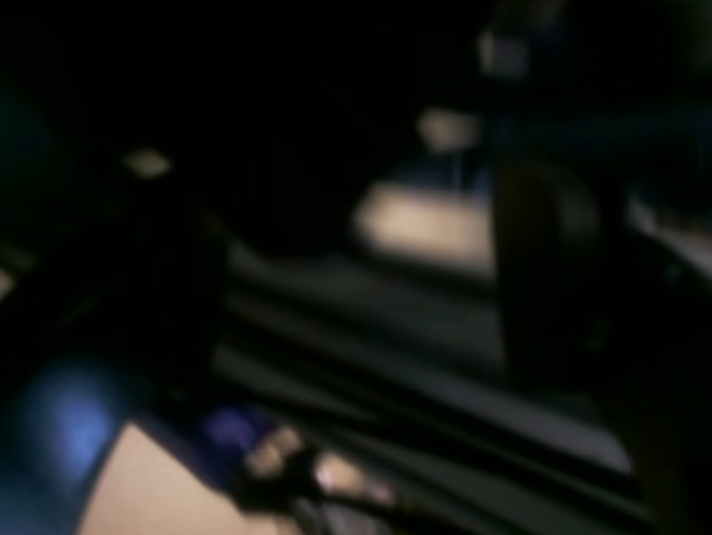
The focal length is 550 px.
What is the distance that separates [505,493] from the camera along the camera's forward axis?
0.477 feet

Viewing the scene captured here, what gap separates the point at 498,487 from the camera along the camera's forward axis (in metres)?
0.146

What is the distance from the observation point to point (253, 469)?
24.3 cm

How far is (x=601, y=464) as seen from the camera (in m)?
0.130

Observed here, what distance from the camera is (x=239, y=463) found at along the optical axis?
243 millimetres
